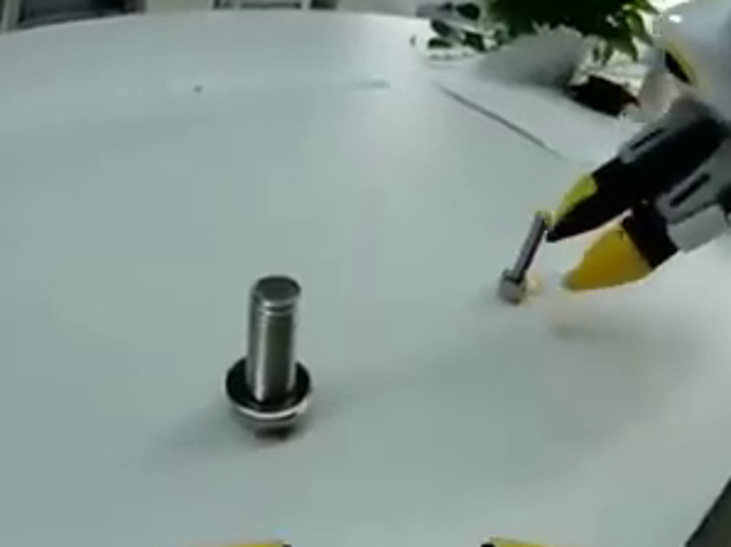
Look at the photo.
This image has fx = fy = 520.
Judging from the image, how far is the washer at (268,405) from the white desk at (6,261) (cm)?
approx. 20.4 cm
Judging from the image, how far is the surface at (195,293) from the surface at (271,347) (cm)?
approx. 10.6 cm
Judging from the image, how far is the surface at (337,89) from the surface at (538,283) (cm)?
approx. 38.6 cm
